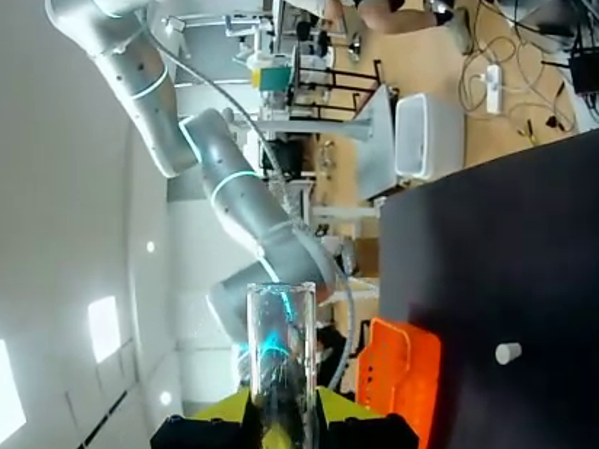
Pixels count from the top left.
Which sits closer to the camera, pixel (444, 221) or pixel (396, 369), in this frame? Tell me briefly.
Between pixel (444, 221) and pixel (396, 369), the one more in the foreground is pixel (444, 221).
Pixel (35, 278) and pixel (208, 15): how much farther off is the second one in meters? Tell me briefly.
How much farther pixel (208, 15) is than pixel (35, 278) from the camera: 2.19m.
